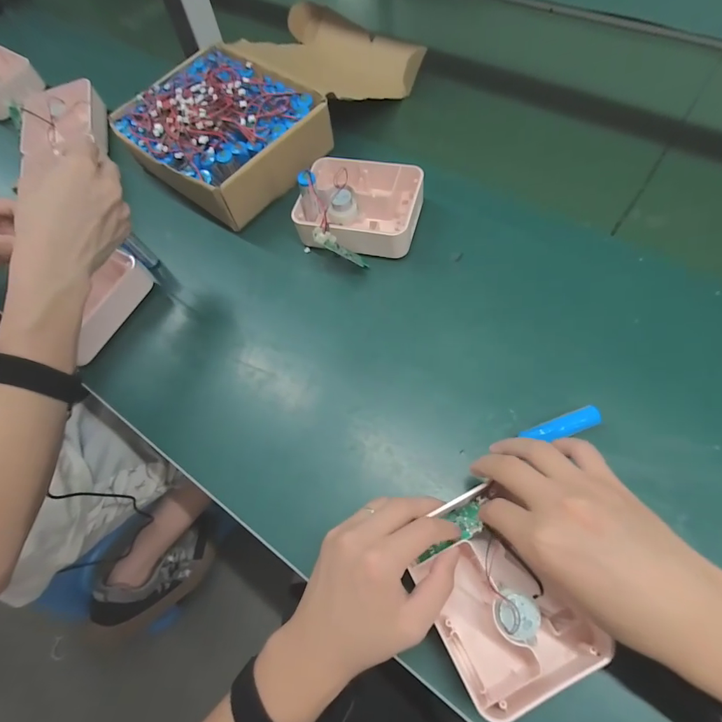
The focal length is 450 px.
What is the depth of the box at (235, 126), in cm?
54.2
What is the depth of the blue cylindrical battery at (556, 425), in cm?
36.5
